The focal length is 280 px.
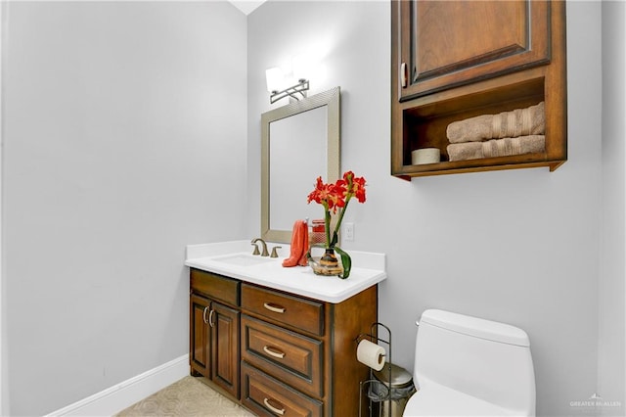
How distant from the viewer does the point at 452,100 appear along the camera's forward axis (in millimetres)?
1212

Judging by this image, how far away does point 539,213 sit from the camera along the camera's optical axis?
1.20 metres

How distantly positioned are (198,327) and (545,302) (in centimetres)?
200

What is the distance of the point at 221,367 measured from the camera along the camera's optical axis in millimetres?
1731

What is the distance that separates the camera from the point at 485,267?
1.32m

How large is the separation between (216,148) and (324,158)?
3.03ft

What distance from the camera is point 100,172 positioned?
5.31ft

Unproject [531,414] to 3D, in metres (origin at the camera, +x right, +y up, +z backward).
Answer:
(0.84, -0.79, -1.07)

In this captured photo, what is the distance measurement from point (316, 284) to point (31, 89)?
68.1 inches

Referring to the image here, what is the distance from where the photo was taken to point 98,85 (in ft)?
5.30

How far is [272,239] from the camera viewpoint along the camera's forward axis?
221cm

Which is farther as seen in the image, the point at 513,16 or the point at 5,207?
the point at 5,207

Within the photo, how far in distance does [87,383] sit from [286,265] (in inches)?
50.1

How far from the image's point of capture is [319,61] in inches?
76.5

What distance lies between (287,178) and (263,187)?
0.27 metres

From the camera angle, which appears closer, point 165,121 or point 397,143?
point 397,143

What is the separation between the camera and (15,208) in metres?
1.34

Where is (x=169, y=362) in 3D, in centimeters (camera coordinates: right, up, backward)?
(-99, -107, -191)

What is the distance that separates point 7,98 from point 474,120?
218cm

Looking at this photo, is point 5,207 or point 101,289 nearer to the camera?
point 5,207

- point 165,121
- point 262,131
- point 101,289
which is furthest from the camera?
point 262,131

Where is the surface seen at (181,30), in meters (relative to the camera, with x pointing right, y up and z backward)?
(-0.97, 1.30, -2.03)

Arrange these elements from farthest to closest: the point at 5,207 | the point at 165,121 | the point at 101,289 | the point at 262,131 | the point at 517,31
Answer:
the point at 262,131 > the point at 165,121 > the point at 101,289 > the point at 5,207 > the point at 517,31
